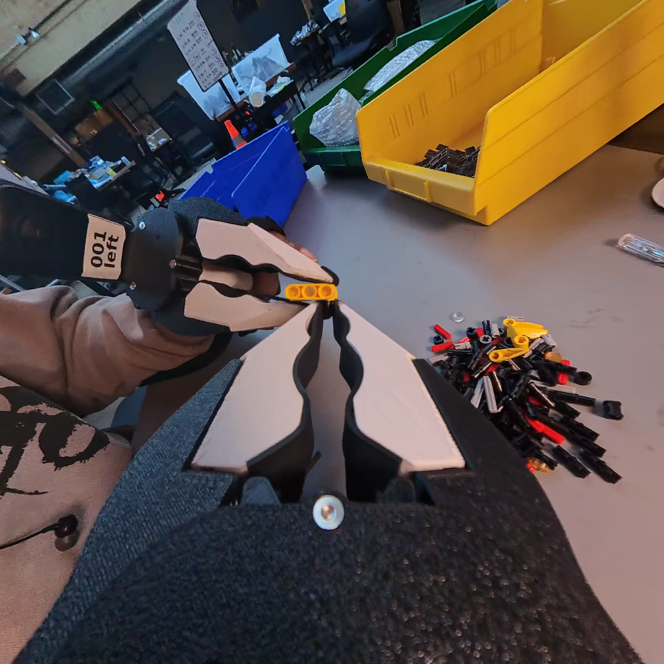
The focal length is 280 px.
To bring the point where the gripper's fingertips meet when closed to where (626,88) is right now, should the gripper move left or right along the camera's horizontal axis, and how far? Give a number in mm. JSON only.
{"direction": "right", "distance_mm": 245}

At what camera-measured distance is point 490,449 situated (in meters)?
0.07

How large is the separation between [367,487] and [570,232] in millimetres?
252

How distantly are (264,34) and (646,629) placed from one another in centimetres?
742.8

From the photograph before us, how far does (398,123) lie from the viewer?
364 millimetres

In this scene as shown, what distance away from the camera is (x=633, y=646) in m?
0.10

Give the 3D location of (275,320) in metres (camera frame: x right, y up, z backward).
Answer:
(-0.034, 0.007, -0.165)

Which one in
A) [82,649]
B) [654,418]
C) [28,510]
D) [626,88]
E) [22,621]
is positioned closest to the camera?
[82,649]

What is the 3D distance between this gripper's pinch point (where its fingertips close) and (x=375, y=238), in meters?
0.23

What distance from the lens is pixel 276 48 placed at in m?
2.12

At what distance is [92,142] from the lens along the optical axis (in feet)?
15.38

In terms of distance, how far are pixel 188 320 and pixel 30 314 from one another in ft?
0.85

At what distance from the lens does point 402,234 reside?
1.066ft

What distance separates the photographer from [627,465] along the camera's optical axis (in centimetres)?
13.3

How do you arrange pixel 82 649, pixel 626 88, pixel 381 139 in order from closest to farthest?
1. pixel 82 649
2. pixel 626 88
3. pixel 381 139

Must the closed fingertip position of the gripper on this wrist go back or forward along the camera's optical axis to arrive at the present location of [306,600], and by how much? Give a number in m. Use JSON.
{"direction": "back", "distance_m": 0.111}

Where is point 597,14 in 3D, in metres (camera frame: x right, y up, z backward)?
(0.297, 0.356, -0.312)

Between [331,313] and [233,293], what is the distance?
71 millimetres

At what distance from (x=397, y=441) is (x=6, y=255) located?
0.20 m

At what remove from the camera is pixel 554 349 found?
17.9 centimetres

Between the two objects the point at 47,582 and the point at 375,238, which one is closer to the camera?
the point at 47,582

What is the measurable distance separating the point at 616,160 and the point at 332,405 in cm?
33.2

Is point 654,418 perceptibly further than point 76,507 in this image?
No

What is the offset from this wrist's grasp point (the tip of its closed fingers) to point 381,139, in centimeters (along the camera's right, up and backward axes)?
(6.5, 24.0, -21.5)

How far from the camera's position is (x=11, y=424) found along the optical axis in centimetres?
23.5

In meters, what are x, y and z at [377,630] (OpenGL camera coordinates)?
(0.006, -0.042, -0.039)

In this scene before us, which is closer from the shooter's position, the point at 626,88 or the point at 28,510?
the point at 28,510
